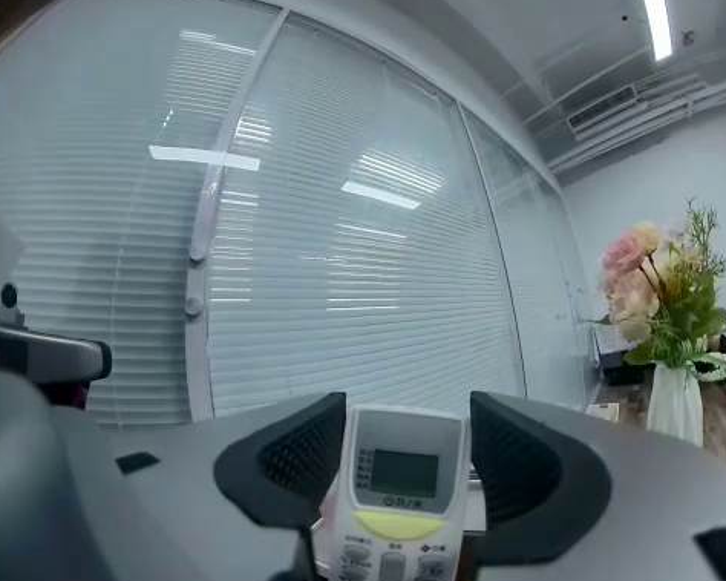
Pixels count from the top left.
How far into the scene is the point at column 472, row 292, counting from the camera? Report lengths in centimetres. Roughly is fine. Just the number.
78

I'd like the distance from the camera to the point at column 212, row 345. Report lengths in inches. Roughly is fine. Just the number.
16

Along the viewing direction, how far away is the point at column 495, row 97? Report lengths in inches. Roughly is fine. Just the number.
64

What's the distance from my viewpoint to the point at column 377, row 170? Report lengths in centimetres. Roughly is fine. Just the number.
68

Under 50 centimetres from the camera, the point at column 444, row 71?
No.

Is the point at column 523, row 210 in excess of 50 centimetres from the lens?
Yes.

